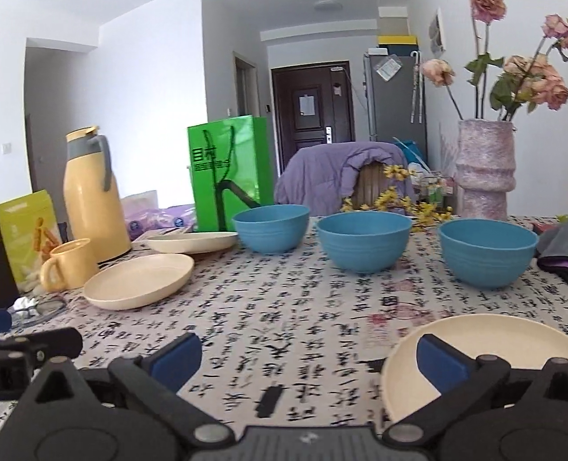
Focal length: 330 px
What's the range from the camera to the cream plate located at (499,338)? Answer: Measured from the camera, the cream plate located at (499,338) is 0.8 feet away.
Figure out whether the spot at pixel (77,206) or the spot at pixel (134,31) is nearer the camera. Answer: Of the spot at pixel (134,31) and the spot at pixel (77,206), the camera is closer to the spot at pixel (77,206).
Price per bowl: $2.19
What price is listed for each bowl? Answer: $2.19 per bowl
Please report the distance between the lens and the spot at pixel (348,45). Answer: The estimated depth of the spot at pixel (348,45) from the camera is 13.9 feet.
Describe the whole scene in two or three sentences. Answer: A gripper's dark jaws reach over a table covered with a cloth printed with dark, writing-like characters, where bowls, plates, a mug and a tall jug are set out. A green bag and a vase of pink flowers also stand on the table. Behind it are a chair draped with a purple garment, a dark door and white walls.
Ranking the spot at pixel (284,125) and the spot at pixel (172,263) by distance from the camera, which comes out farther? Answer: Of the two, the spot at pixel (284,125) and the spot at pixel (172,263), the farther is the spot at pixel (284,125).
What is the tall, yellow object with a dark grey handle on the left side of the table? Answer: It is a jug that looks like a thermos.
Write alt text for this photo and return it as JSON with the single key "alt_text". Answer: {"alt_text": "Gripper's view of a home table with blue bowls, cream plates, a yellow jug and a vase of pink flowers"}
